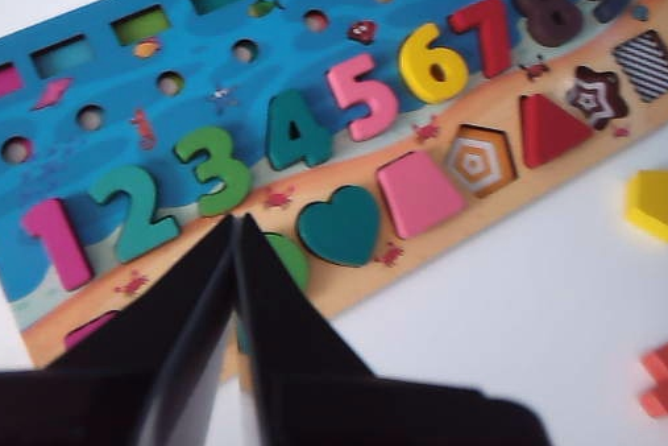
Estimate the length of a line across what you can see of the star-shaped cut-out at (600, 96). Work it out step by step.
Actual size ≈ 3.2 cm
Endpoints: (576, 72), (620, 116)
Apparent size = √((620 - 576)² + (116 - 72)²) = 62 px
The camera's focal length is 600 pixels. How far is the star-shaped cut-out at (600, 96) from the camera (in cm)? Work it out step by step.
Distance = focal length · actual size / apparent size = 600 · 3.2 / 62 = 31.0 cm
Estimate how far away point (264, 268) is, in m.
0.094
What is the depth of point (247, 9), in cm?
29.1
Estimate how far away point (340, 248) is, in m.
0.260
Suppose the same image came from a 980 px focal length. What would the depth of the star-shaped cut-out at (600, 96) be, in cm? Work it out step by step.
Distance = focal length · actual size / apparent size = 980 · 3.2 / 62 = 50.6 cm
